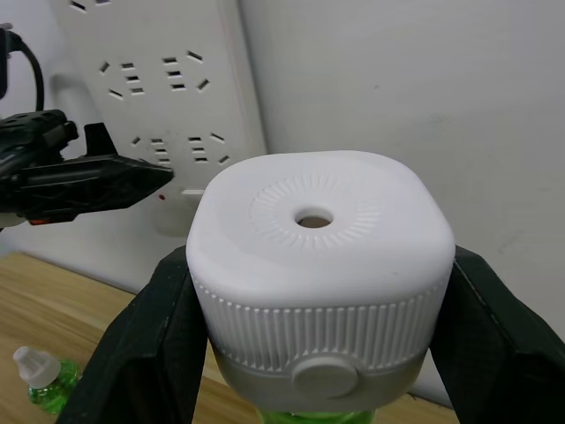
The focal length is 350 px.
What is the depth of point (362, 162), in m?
0.095
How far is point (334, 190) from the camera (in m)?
0.086
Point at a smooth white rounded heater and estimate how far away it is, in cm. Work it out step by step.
Pixel: (320, 252)
Endpoints: (193, 281), (447, 281)
Span in the image = 447 - 193 = 254 px
Actual span ≈ 4.8 cm
Distance from the camera = focal length · actual span / span in the image = 350 · 4.8 / 254 = 6.6 cm
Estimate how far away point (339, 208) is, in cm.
7.9
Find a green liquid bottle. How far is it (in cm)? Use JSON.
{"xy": [51, 379], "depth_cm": 33.5}
